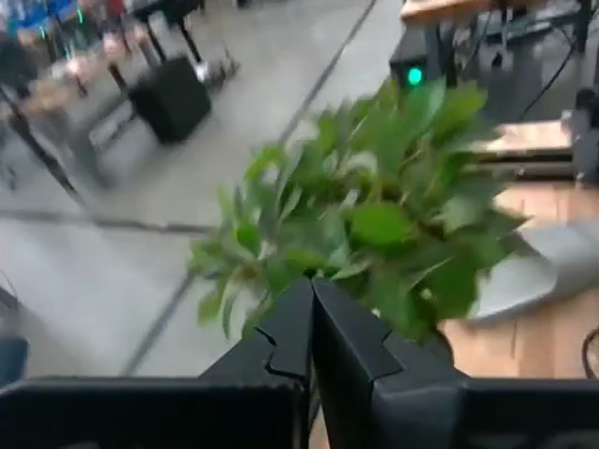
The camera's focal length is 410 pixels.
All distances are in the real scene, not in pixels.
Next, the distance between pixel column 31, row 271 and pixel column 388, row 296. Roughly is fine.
4.0m
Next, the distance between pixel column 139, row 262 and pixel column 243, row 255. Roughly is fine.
2.9m
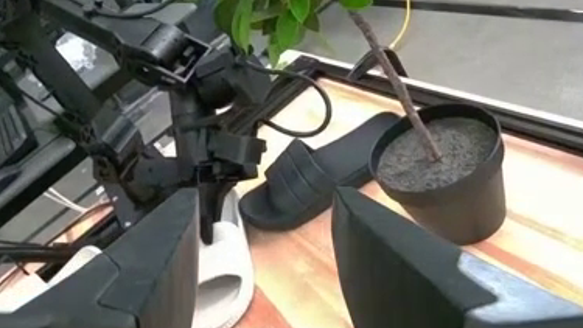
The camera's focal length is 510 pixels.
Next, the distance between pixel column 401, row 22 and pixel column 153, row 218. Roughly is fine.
3.2m
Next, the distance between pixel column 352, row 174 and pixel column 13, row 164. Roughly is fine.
0.9m
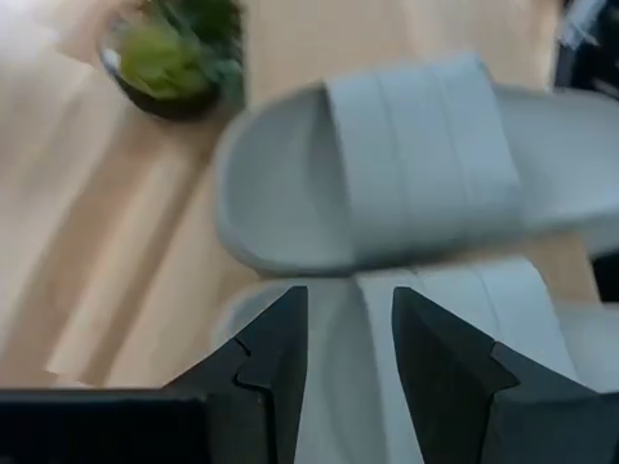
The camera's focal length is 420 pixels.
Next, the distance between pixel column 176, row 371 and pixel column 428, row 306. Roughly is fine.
0.3m
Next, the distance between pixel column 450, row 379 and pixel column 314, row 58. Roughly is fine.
0.2m
